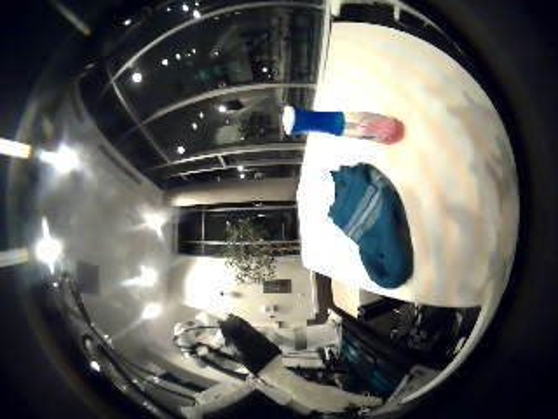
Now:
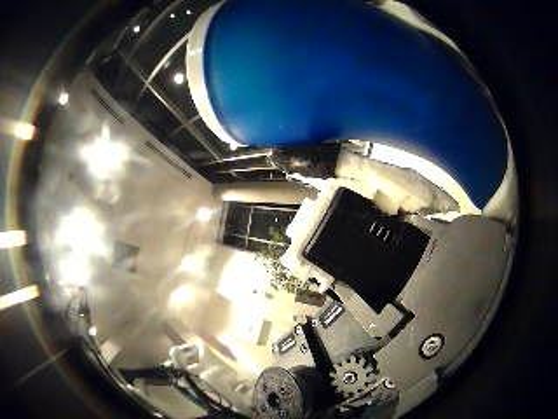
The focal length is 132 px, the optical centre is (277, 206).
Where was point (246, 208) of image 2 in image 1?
[198, 212]
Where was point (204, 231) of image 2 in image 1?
[159, 240]
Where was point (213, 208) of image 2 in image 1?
[165, 215]
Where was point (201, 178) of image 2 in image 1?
[150, 184]
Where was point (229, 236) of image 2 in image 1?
[183, 244]
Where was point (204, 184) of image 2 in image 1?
[154, 189]
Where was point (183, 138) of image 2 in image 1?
[135, 140]
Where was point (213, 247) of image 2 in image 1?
[170, 257]
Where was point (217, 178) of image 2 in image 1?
[165, 183]
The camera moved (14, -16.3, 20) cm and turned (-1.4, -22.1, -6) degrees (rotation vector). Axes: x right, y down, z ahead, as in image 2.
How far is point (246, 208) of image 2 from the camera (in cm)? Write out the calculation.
In image 1: (198, 212)
Lens distortion: too large to triangulate
Depth by eye ~ 434.5 cm
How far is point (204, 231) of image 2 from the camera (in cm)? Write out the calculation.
In image 1: (159, 240)
Lens distortion: too large to triangulate
Depth by eye ~ 366.3 cm
